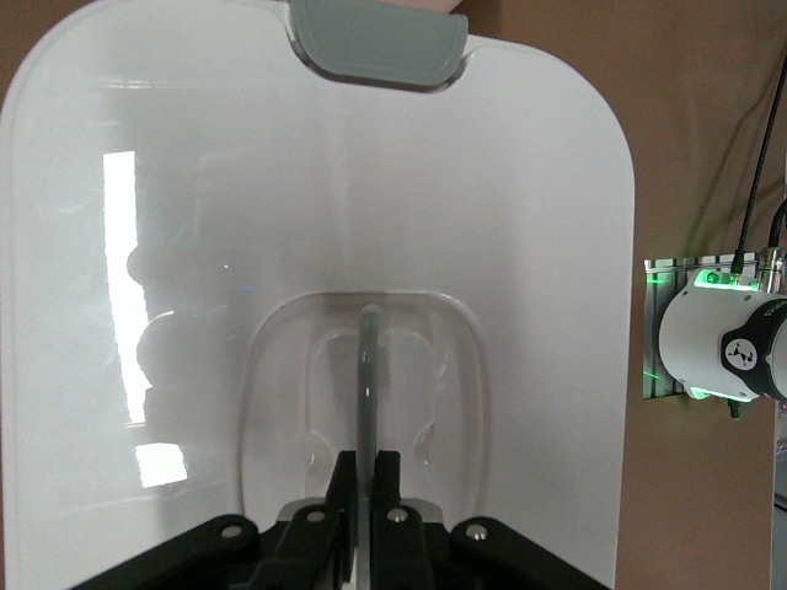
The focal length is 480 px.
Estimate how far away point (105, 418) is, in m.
0.176
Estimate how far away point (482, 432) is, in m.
0.212
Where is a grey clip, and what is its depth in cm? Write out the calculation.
Position in the image: (367, 42)
Endpoints: (294, 32), (461, 53)
Apparent size = sqrt((461 - 294)^2 + (53 - 32)^2) = 168 px
Actual size: about 6.5 cm
Depth = focal length * actual size / apparent size = 480 * 6.5 / 168 = 18.6 cm
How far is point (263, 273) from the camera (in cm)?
19.2
